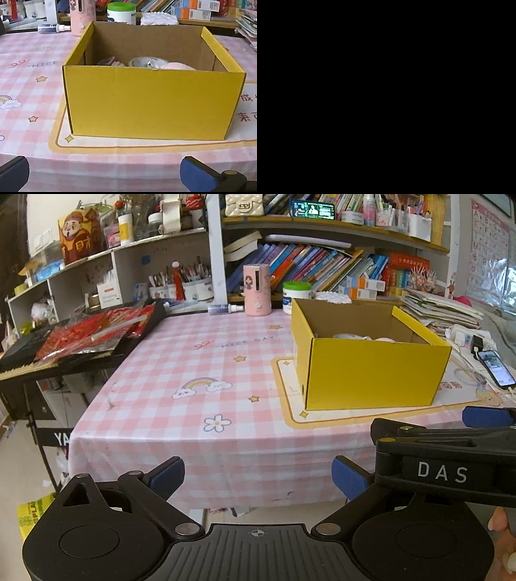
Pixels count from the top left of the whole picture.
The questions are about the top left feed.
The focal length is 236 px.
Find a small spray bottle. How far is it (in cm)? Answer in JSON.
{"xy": [53, 28], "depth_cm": 77.2}
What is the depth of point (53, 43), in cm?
69.0
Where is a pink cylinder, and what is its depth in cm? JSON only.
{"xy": [82, 10], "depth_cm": 68.9}
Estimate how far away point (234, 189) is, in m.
0.072
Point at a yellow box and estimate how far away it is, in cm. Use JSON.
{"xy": [154, 104], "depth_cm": 30.4}
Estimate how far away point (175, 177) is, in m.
0.314
